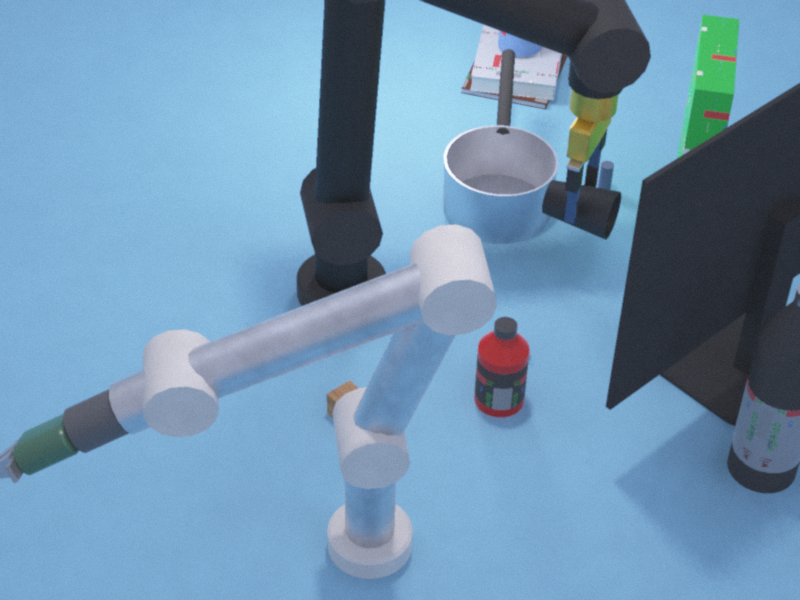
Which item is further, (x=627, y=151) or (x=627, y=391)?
(x=627, y=151)

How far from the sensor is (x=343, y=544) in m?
1.827

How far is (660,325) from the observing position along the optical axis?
6.111 feet

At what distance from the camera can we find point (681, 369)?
6.842 feet

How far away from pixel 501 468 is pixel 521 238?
0.447 m

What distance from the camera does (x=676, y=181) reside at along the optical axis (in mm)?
1690

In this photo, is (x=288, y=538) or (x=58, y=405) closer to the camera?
(x=288, y=538)

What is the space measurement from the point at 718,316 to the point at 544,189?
0.383m

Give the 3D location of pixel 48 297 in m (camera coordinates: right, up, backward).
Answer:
(-0.501, 0.004, -2.180)

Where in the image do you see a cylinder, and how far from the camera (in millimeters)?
(606, 175), 2344 millimeters

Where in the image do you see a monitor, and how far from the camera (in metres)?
(712, 260), 1.866 metres

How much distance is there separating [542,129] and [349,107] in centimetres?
63.7

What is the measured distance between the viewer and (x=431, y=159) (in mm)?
2429

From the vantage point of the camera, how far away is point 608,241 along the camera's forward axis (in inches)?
90.23

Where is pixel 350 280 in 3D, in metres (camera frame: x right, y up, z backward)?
(-0.069, 0.027, -2.132)

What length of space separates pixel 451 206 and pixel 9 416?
0.714 m

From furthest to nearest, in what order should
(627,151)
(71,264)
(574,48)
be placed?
(627,151) > (71,264) > (574,48)

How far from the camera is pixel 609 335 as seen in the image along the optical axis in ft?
7.038

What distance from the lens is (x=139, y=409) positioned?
1616 mm
